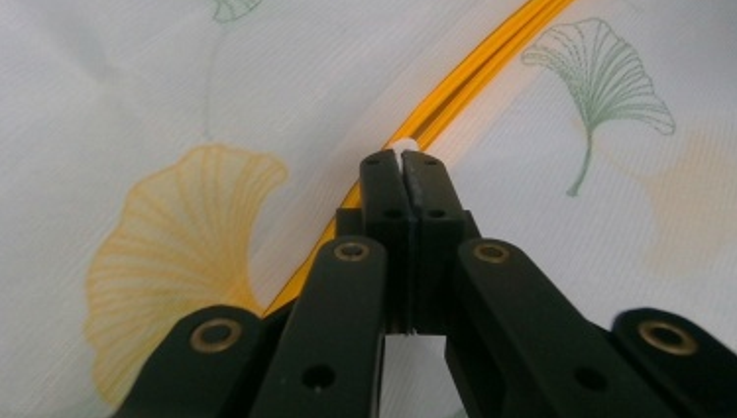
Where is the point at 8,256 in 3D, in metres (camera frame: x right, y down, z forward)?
(-0.078, 0.010, 0.092)

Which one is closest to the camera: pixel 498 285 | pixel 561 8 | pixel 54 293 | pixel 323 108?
pixel 498 285

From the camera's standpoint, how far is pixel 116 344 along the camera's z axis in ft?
0.303

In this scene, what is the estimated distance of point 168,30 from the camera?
0.112m

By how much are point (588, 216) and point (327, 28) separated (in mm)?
93

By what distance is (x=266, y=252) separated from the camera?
10.4cm

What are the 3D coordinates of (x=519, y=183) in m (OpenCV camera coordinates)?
(0.043, -0.007, 0.122)

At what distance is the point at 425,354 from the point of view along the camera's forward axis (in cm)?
9.9

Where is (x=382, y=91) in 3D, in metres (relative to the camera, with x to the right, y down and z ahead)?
(0.004, -0.033, 0.120)

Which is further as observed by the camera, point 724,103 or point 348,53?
point 724,103

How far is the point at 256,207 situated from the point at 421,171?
4.3cm

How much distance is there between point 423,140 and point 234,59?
0.056 metres

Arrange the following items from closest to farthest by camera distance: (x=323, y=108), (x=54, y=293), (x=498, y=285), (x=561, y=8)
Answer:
(x=498, y=285) → (x=54, y=293) → (x=323, y=108) → (x=561, y=8)

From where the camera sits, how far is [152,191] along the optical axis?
0.101 m

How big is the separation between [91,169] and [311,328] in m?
0.078

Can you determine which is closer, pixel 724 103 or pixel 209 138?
pixel 209 138

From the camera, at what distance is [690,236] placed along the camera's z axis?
12.9cm

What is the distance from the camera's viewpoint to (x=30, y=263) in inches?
3.66

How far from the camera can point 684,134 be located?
14.0cm

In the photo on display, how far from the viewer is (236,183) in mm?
106

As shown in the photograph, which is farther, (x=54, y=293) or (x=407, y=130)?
(x=407, y=130)

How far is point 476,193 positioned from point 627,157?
0.178ft

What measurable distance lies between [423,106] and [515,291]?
73 millimetres
